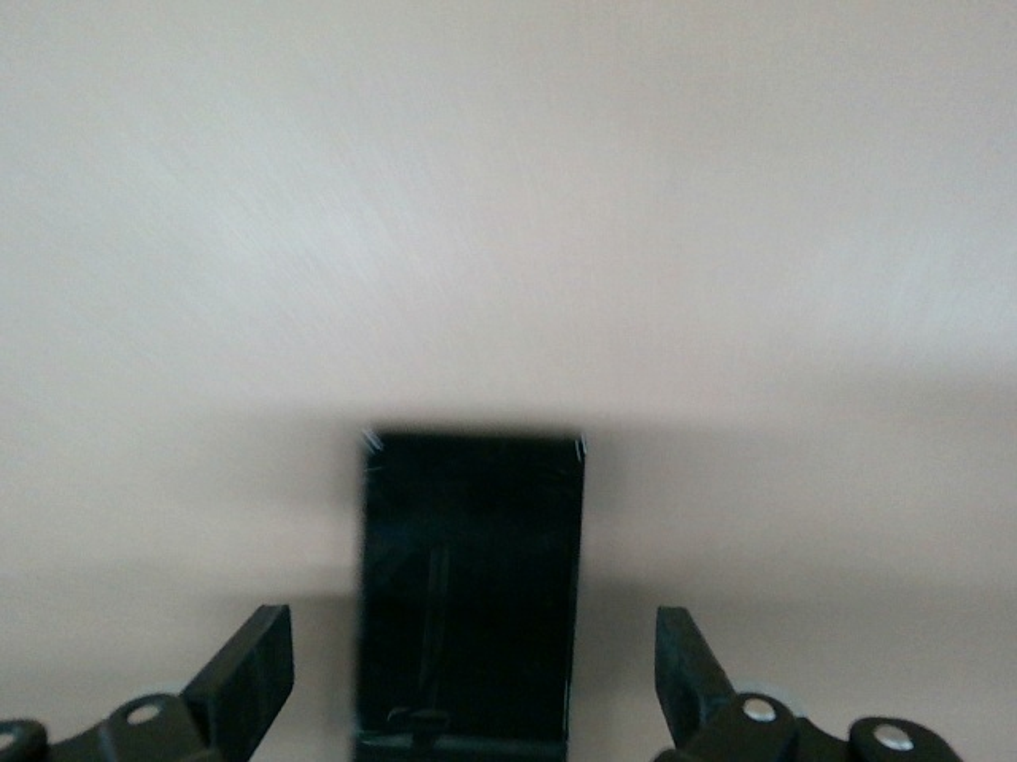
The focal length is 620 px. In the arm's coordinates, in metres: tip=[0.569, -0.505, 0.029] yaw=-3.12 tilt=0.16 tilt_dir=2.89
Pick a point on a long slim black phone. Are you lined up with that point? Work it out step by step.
Long slim black phone: at (469, 589)
Where the gripper would land: (469, 593)
Offset right in the picture ≈ 0.000 m
Offset up in the picture ≈ 0.001 m
Picture right, in the arm's axes = (cos(yaw), sin(yaw)) = (cos(-3.12), sin(-3.12)) = (-1.000, -0.022)
Picture up, in the arm's axes = (-sin(yaw), cos(yaw)) = (0.022, -1.000)
Move = offset right × picture right + offset up × picture up = 0.000 × (-1.000, -0.022) + 0.001 × (0.022, -1.000) = (0.000, -0.001) m
New position = tip + move = (0.569, -0.505) + (0.000, -0.001) = (0.569, -0.506) m
Distance to move = √(0.000² + (-0.001)²) = 0.001 m
Lined up (within 0.02 m)? 0.001 < 0.02, so yes
